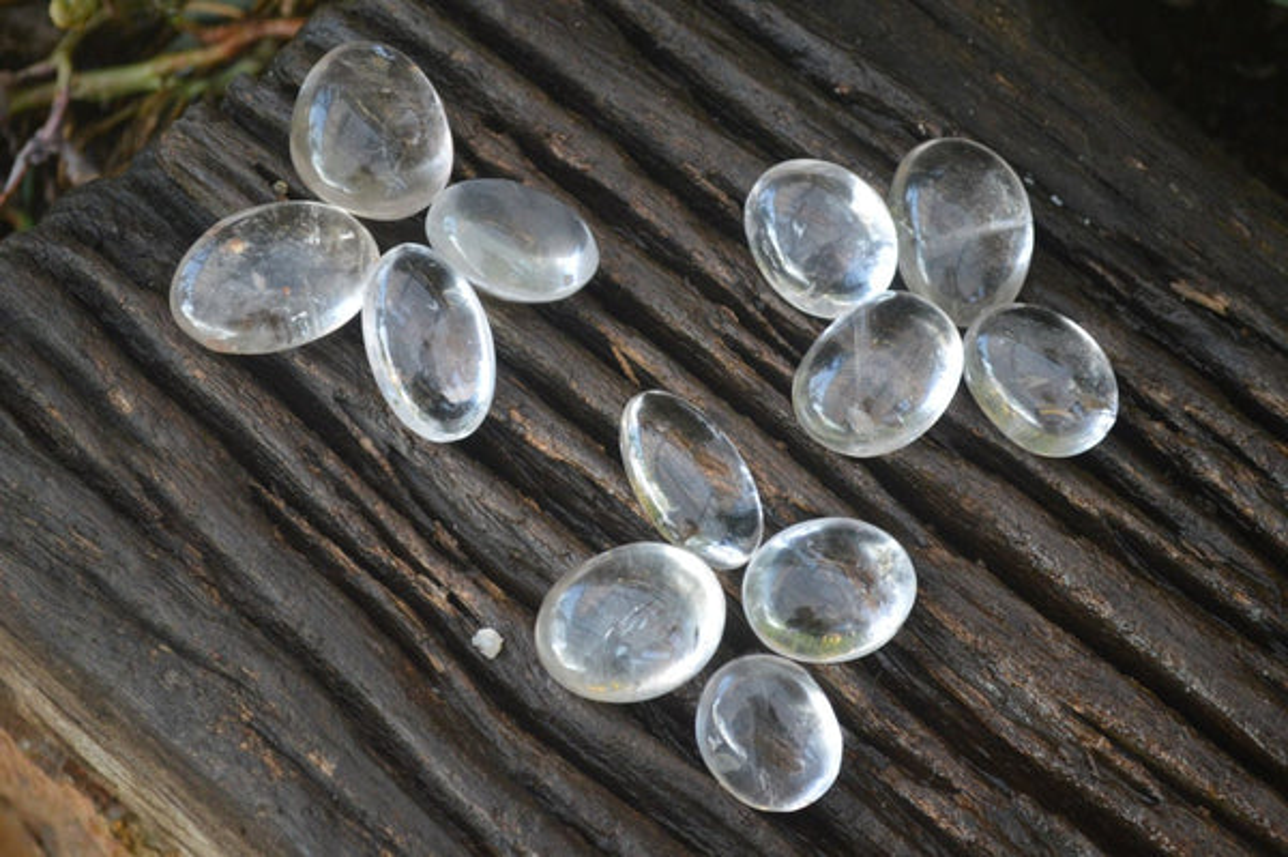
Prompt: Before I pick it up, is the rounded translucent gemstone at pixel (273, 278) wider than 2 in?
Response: no

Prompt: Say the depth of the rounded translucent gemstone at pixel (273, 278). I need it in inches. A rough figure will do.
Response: 11 in

